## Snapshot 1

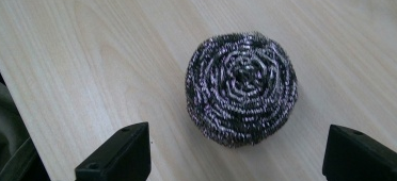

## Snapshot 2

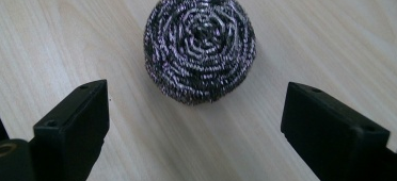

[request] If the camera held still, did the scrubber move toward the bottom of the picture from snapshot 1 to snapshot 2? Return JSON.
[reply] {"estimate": "no"}
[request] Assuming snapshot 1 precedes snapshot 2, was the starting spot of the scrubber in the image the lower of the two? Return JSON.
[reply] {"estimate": "yes"}
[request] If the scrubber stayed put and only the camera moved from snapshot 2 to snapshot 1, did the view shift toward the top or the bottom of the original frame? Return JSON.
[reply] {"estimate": "the top"}
